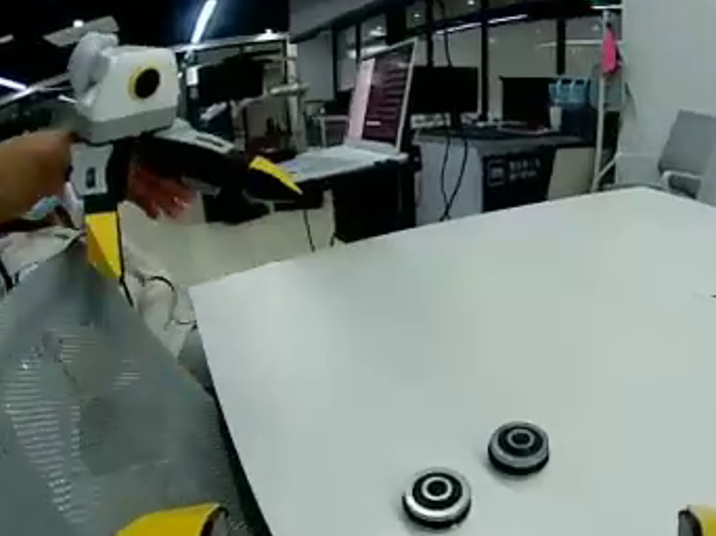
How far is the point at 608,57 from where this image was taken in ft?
6.721

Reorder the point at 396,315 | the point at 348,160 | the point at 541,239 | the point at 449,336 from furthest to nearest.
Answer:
the point at 348,160
the point at 541,239
the point at 396,315
the point at 449,336

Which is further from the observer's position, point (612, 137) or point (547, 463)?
point (612, 137)

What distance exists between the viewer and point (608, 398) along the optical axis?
1.047 feet

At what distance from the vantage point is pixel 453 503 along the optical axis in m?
0.236

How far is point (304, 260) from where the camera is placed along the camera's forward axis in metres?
0.669

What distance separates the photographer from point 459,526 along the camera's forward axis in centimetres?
23.5

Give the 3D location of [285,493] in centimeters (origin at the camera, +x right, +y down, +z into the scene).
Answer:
(-5.5, 15.4, 27.8)

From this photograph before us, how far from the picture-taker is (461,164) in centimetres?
210.9

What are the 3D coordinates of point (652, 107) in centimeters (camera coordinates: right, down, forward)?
(159.2, -95.4, 197.7)

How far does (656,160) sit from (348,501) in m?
2.520

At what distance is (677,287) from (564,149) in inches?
79.68

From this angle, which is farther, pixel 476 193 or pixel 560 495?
pixel 476 193

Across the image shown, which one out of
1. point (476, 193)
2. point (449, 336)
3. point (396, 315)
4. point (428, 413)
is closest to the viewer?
point (428, 413)

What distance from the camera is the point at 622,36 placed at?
6.590 feet

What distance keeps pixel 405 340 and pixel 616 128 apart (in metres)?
2.478

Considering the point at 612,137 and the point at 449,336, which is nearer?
the point at 449,336

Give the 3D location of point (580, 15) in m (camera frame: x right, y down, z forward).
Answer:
(1.641, -2.058, 2.776)

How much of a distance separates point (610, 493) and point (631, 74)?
2.606 meters

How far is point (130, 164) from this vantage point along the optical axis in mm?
308

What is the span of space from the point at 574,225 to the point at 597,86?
1.973 m

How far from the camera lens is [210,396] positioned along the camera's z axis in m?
0.396

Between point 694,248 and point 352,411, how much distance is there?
64.9 cm
